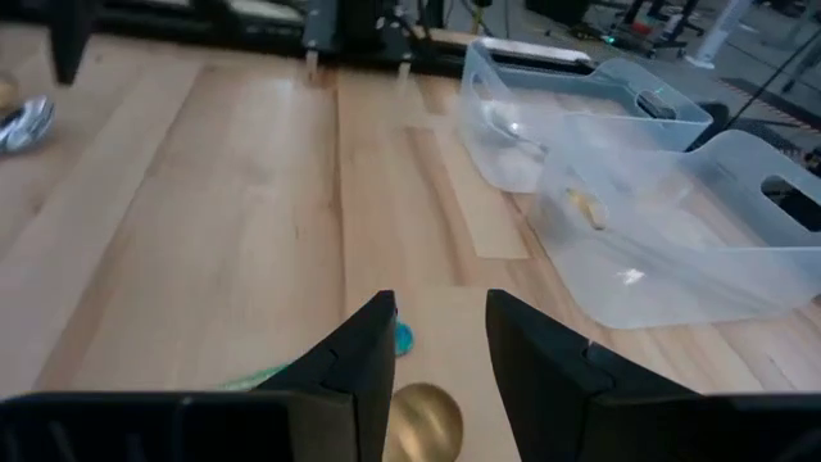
Prompt: Which way is the silver spoon at (27,122), left or right of the gripper jaws?
Response: left

Prompt: The gold bowl at (426,427): offset from the fingertips, in the hand frame? [inches] Roughly is fine. Just the number. Count left and up and forward as positive.
Response: [0, -4, 2]

Prompt: Advance the TCP 4 inches along its approach direction: would it remain short of the silver spoon at (27,122)? Write 1 for yes and 0 for no.
Response: 1

